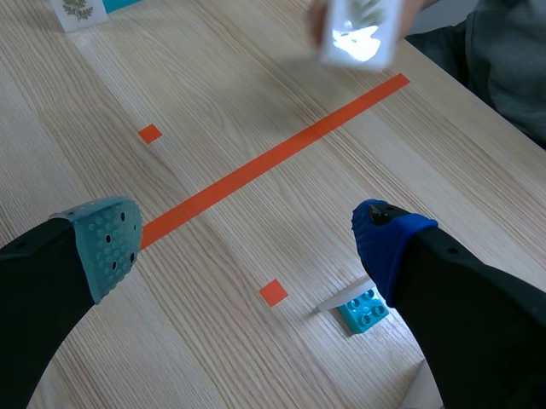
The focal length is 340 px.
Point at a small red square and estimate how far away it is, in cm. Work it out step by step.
Position in the image: (271, 293)
Edge pixels: (266, 284), (279, 301)
Apparent size = sqrt((279 - 266)^2 + (301 - 284)^2) = 21 px
Actual size: about 1.9 cm
Distance = focal length * actual size / apparent size = 340 * 1.9 / 21 = 30.8 cm
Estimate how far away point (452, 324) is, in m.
0.078
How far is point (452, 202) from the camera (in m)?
0.378
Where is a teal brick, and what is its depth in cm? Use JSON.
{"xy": [363, 311], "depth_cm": 28.9}
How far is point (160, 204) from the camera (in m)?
0.331
